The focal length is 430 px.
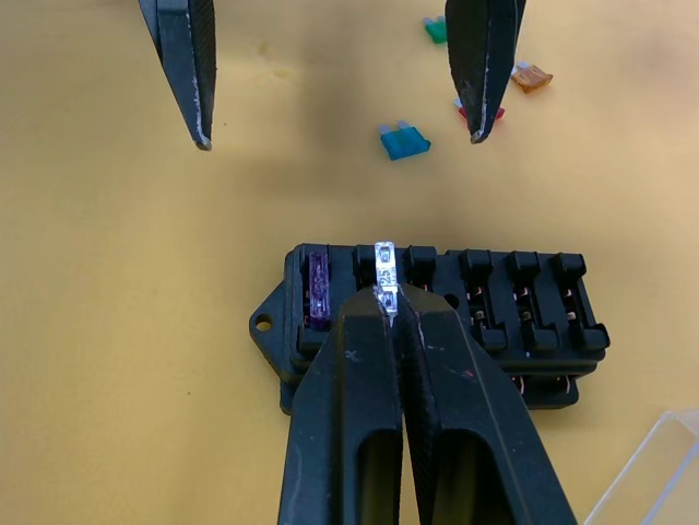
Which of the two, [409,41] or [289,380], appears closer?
[289,380]

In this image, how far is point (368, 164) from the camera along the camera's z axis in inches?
7.31

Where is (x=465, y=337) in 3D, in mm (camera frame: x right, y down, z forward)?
(19, 13, 71)

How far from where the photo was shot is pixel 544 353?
0.12 metres

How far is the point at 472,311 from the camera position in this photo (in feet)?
0.43

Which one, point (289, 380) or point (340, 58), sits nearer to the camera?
point (289, 380)

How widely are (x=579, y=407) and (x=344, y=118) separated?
0.490 ft

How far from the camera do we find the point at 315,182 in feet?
0.58

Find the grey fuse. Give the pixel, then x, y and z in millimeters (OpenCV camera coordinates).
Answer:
[384,276], at (9, 4, 107)

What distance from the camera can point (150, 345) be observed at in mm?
136

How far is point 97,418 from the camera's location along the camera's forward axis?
4.89 inches

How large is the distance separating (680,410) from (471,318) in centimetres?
9.2

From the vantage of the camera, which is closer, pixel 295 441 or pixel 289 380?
pixel 295 441

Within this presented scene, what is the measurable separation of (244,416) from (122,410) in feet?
0.12

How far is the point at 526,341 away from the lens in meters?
0.13

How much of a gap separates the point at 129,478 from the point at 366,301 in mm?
89

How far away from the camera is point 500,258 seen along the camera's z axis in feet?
0.46

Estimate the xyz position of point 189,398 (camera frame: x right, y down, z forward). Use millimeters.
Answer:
(-48, 42, 131)
